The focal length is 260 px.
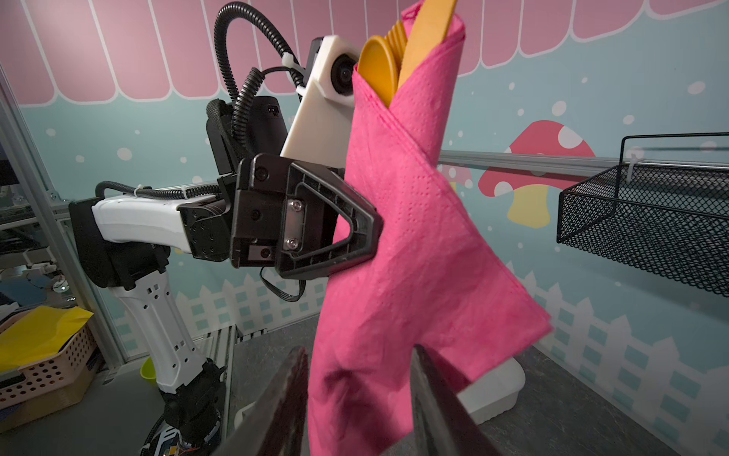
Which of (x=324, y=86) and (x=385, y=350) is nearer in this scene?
(x=385, y=350)

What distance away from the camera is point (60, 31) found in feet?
1.713

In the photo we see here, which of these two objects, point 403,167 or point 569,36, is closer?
point 403,167

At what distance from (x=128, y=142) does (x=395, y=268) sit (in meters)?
0.781

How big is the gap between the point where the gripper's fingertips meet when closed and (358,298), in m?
0.022

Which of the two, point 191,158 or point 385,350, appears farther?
point 191,158

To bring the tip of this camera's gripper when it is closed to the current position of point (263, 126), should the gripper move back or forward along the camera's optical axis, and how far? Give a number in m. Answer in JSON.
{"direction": "forward", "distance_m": 0.119}

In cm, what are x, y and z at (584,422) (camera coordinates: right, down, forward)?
(41.6, 35.1, 46.7)

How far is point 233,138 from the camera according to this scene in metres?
0.191

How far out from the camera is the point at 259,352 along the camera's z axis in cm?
69.3

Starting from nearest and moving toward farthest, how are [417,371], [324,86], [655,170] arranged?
[417,371]
[324,86]
[655,170]

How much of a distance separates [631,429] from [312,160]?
0.702 m

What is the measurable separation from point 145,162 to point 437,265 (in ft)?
2.565

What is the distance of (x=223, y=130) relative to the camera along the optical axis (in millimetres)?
191

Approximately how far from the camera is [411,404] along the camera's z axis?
9.9 centimetres

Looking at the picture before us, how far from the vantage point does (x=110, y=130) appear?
0.587 metres

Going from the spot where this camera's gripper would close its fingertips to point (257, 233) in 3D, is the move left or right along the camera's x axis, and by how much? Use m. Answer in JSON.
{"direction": "left", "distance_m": 0.059}

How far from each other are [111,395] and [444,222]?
0.894 meters

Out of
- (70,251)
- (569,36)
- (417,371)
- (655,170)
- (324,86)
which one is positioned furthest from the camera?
(70,251)

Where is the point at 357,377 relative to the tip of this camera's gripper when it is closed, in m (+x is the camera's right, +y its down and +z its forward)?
(0.001, 0.010, 0.008)

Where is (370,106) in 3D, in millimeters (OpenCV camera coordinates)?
(5, -44, 108)

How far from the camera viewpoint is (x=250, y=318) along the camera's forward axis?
81.8 cm

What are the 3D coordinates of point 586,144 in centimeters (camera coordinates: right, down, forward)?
(44.6, -13.6, 49.7)

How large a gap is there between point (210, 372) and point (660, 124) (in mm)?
866

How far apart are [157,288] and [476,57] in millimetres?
861

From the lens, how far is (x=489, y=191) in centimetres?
72.4

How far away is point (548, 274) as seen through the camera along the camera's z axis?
0.610 meters
